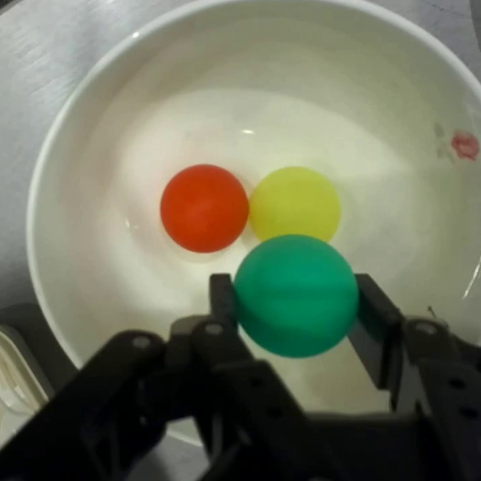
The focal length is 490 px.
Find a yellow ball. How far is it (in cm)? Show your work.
Position in the image: (297, 200)
Edge pixels: (249, 202), (340, 204)
Size in pixels = √((340 - 249)² + (204 - 202)²) = 91 px
True size ≈ 3.9 cm
Depth = focal length · true size / size in pixels = 490 · 3.9 / 91 = 21.0 cm
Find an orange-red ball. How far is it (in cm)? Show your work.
Position in the image: (205, 208)
Edge pixels: (173, 177), (235, 239)
Size in pixels = √((235 - 173)² + (239 - 177)²) = 88 px
True size ≈ 3.9 cm
Depth = focal length · true size / size in pixels = 490 · 3.9 / 88 = 21.7 cm
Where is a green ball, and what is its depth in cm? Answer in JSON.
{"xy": [294, 284], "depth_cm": 15.1}
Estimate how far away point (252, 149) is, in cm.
23.1
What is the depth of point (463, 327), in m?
0.189
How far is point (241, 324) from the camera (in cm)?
16.0
